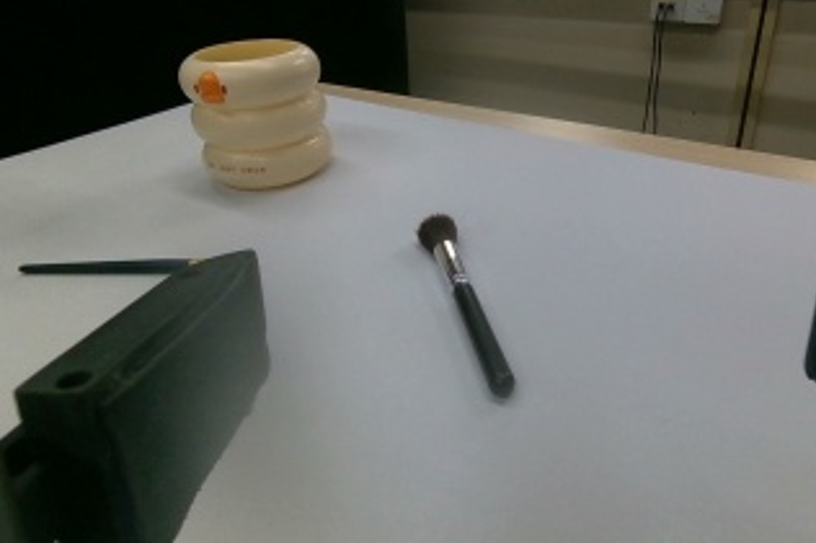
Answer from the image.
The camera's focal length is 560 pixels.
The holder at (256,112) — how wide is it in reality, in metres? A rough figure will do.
Approximately 0.10 metres
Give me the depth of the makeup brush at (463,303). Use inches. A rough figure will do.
Approximately 11 inches
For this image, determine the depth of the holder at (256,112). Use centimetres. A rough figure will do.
Approximately 41 centimetres
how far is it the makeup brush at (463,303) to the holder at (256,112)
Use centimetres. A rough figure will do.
Approximately 23 centimetres
